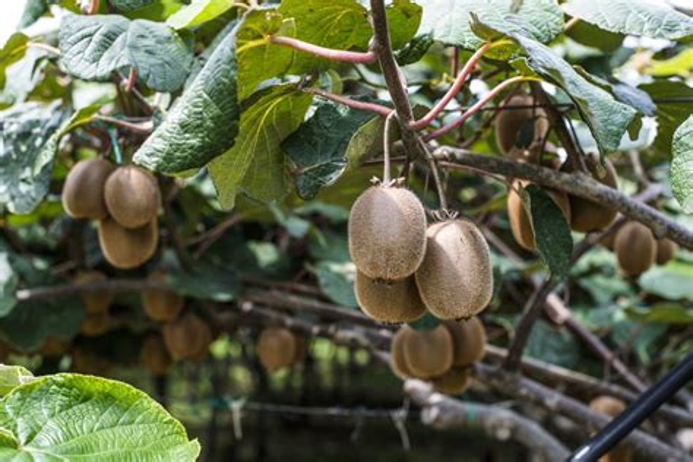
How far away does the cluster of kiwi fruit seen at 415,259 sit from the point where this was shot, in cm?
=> I'd say 95.3 cm.
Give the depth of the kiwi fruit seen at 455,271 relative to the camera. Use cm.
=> 97.0 cm or so.
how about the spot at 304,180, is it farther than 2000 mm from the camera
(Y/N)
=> N.
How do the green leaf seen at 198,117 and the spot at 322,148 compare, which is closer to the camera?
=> The closer one is the green leaf seen at 198,117.
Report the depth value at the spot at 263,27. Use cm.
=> About 95.0 cm from the camera.
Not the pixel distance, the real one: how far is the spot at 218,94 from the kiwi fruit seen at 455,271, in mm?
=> Best guess: 202 mm.
